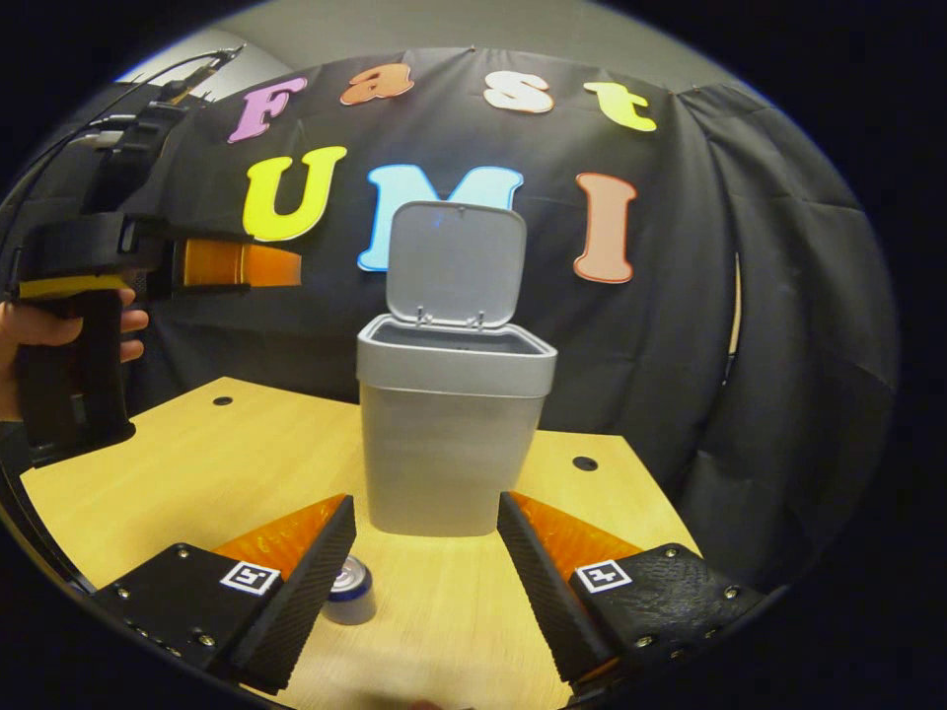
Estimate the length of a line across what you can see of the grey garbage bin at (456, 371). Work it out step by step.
Actual size ≈ 17.9 cm
Edges: (357, 368), (553, 368)
Size in the image = 553 − 357 = 196 px
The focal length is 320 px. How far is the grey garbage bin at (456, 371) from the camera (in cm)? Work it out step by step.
Distance = focal length × actual size ÷ size in the image = 320 × 17.9 ÷ 196 = 29.2 cm
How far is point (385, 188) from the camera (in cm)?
59.9
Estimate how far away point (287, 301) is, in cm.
71.9
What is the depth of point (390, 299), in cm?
44.6
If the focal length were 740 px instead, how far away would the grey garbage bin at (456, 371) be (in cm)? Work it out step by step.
Distance = focal length × actual size ÷ size in the image = 740 × 17.9 ÷ 196 = 67.6 cm
